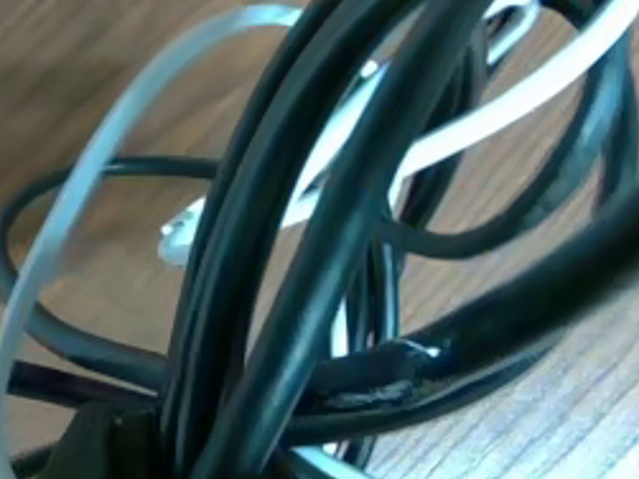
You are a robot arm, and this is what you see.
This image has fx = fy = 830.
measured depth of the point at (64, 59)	30.4 cm.
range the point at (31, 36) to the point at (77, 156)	5.3 cm.
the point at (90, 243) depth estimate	29.6 cm.
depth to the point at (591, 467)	29.6 cm.
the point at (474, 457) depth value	29.4 cm.
